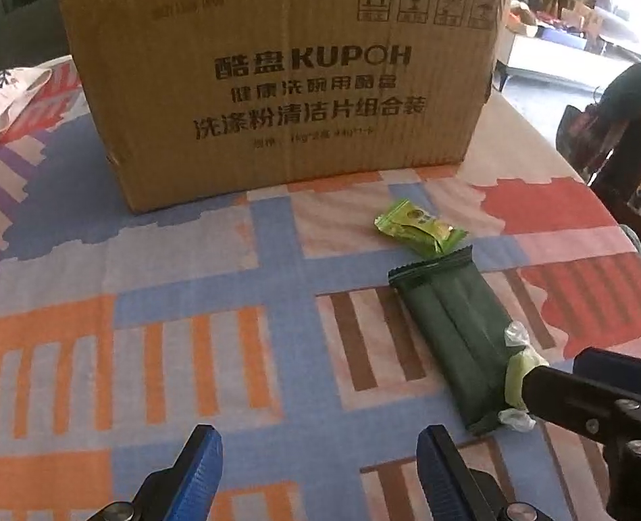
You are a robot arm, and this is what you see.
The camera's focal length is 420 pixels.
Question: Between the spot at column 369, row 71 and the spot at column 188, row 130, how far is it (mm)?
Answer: 100 mm

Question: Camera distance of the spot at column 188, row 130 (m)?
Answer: 0.207 m

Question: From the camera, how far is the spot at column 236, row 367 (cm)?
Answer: 17.6 cm

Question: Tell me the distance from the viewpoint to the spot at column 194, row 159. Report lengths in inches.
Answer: 8.8 in

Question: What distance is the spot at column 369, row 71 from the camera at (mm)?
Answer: 207 mm

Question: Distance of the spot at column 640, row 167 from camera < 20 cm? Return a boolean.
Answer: false

